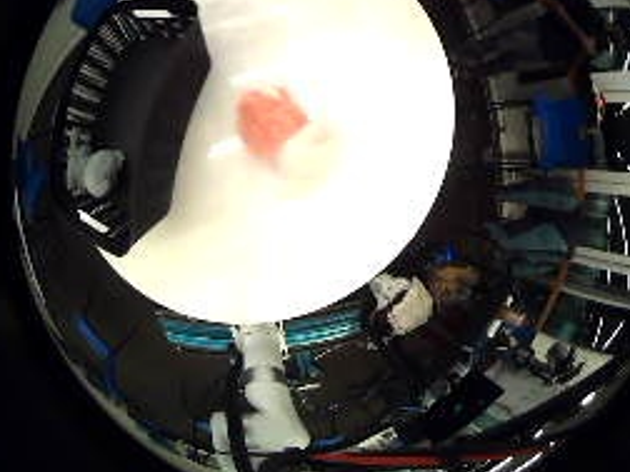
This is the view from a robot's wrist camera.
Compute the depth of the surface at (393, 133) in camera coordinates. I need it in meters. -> approx. 0.332 m
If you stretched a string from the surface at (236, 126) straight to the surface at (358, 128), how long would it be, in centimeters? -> approx. 23.3 cm
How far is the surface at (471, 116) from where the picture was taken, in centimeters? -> approx. 116.9 cm
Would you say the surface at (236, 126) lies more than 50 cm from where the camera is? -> no
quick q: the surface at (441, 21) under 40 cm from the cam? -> no
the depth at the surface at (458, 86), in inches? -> approx. 40.9 in
